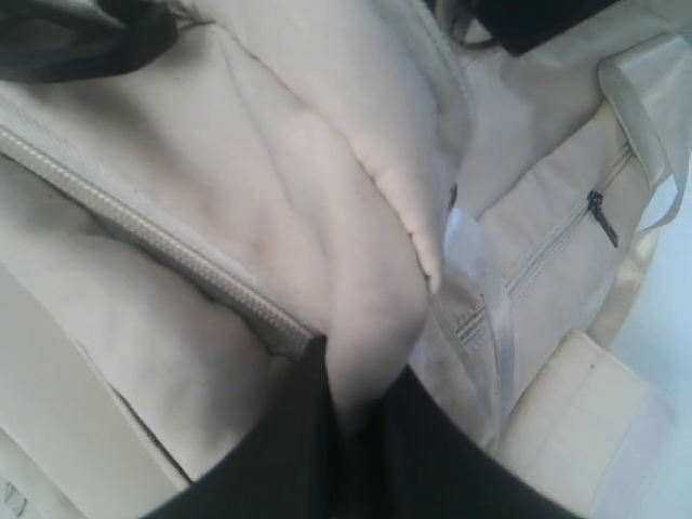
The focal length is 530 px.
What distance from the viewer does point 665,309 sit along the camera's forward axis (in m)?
0.390

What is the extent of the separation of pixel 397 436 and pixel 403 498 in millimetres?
15

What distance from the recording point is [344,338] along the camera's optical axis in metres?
0.099

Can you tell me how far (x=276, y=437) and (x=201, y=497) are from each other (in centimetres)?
1.7

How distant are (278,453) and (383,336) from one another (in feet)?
0.098

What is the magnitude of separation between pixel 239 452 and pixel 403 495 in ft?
0.081

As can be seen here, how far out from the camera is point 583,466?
29.7 centimetres

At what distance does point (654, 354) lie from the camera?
0.369m

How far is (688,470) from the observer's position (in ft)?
1.079

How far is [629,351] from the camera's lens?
36.3cm

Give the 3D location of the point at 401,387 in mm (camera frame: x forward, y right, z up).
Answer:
(93, 10, -27)

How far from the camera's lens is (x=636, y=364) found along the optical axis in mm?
359

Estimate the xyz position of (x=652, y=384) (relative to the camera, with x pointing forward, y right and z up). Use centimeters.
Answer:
(35.1, 20.1, -9.7)

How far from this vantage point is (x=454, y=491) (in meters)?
0.064

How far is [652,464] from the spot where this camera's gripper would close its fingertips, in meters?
0.289

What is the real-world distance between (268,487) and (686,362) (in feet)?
1.311

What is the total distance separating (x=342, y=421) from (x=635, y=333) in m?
0.349

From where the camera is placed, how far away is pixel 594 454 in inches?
11.94

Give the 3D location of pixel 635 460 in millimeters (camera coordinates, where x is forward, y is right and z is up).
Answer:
(315, 170, -131)
